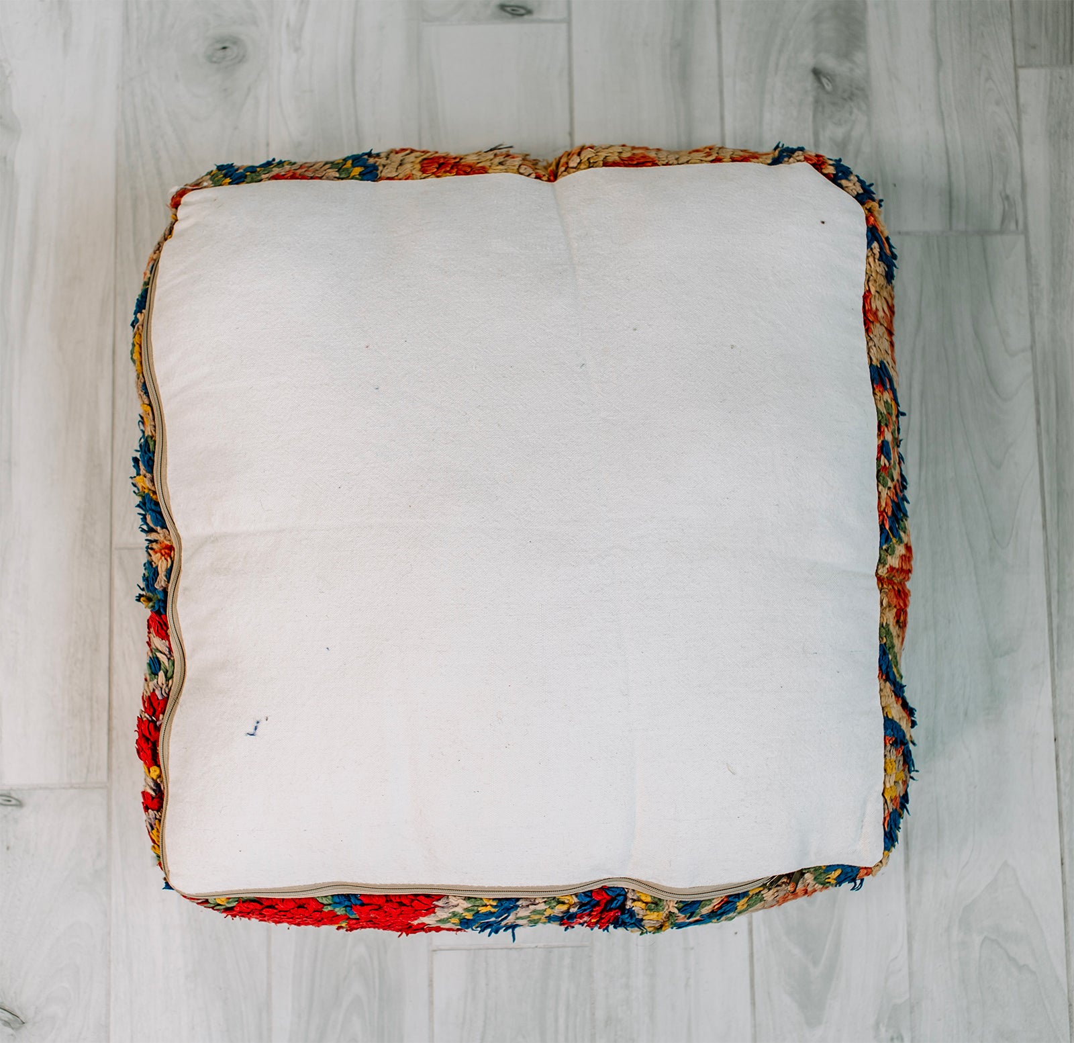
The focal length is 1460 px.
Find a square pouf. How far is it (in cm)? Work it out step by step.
Pixel: (520, 538)
Endpoints: (375, 925), (665, 157)
Size in pixels = √((665 − 375)² + (925 − 157)²) = 821 px
Actual size ≈ 64.0 cm
Distance = focal length × actual size / size in pixels = 1460 × 64.0 / 821 = 113.8 cm
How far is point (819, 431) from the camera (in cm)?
115.1
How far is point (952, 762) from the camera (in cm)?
140.4
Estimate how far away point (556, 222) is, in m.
1.190
